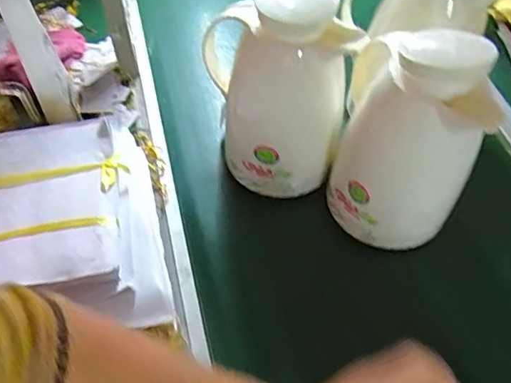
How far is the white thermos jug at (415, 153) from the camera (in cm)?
57.2
